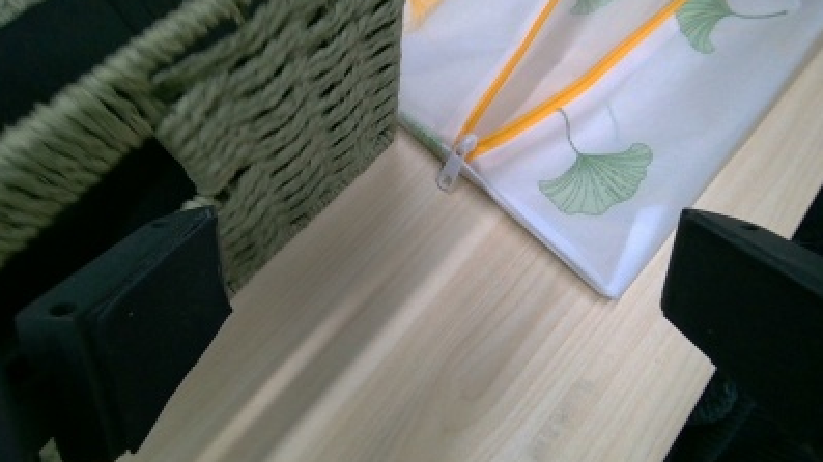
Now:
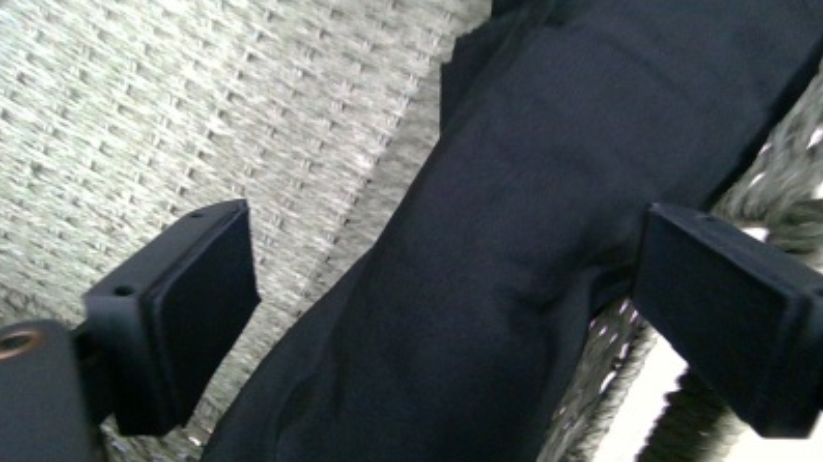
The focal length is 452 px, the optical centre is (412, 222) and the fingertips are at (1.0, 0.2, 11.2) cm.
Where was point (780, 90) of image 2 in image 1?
[251, 83]
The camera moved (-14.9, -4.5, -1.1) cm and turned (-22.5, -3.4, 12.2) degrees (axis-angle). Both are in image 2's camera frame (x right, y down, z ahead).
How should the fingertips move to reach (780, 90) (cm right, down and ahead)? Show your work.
Same point in image 1: (251, 83)
Lens distortion: small
Without the rotation = (251, 83) rotated by (22.5, 3.4, -12.2) degrees = (198, -97)
Disparity in x = 198 - 780 = -582 px
Pixels from centre = 198 - 412 = -214 px
Depth = (focal length * move right - pixels from centre * move ahead) / disparity = (452 * (-14.9) - (-214) * (-1.1)) / (-582) = (-6734.8 - 235.4) / (-582) = -6970.2 / (-582) = 12.0 cm
Right of the camera ~ 9.9 cm
Down from the camera ~ -3.6 cm
Offset = (right, down, depth) - fingertips = (9.9, -3.6, 12.0) - (1.0, 0.2, 11.2) = (8.9, -3.8, 0.8) cm
Would closing now pinch that exact spot? no
